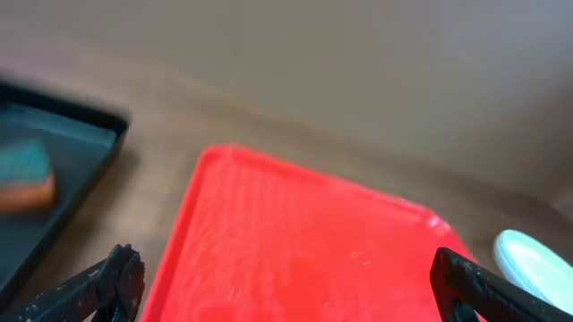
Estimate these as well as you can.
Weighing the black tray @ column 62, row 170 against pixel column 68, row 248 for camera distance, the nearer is pixel column 68, row 248.
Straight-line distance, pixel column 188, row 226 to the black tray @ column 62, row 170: 13.3 cm.
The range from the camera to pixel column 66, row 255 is 22.3 cm.
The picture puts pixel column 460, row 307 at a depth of 8.2 cm.
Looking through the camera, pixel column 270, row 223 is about 33.8 cm away.
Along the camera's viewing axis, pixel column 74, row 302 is 6.5 cm out.
